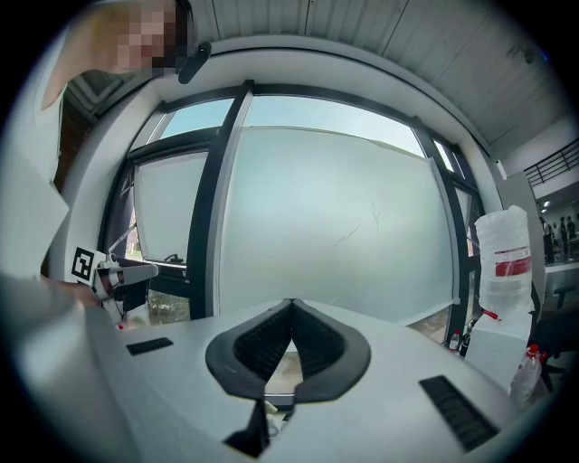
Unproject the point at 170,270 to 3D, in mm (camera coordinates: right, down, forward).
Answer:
(-554, 182, 489)

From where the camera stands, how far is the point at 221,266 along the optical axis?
58.6 cm

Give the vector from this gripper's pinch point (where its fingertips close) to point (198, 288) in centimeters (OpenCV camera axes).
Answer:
(-35.7, 17.3, 34.3)

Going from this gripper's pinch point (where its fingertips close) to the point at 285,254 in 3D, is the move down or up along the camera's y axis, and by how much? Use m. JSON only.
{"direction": "down", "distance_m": 0.055}

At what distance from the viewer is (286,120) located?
79.1 cm

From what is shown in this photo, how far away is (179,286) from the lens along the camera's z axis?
0.47 meters

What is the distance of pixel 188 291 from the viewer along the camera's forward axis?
17.47 inches

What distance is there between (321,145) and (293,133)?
0.20m

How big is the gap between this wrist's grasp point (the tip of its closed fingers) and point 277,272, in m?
0.52

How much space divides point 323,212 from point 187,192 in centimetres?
77.5

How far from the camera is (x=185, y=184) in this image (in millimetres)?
675

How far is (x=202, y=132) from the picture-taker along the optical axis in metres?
0.62

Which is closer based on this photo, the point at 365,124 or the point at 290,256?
the point at 290,256

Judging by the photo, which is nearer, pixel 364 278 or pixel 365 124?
pixel 364 278

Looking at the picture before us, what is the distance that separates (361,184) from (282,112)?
0.77 m

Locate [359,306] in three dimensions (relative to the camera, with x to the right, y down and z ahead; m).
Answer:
(0.338, 0.374, 0.589)

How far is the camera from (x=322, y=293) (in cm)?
59.3

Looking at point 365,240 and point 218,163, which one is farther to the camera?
point 365,240

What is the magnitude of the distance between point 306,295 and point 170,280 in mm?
627

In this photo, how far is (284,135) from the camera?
759 mm

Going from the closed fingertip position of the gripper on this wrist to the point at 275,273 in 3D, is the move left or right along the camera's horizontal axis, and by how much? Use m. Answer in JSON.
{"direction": "left", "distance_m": 0.066}

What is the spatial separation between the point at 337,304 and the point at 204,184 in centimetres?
83.4

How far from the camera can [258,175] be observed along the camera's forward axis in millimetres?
690

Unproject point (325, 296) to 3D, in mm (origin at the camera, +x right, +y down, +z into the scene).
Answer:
(156, 303, 591)

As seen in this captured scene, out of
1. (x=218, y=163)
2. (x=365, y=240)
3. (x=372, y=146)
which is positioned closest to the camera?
(x=218, y=163)

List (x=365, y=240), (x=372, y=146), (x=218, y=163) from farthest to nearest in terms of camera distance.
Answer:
(x=372, y=146) → (x=365, y=240) → (x=218, y=163)

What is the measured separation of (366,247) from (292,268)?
394mm
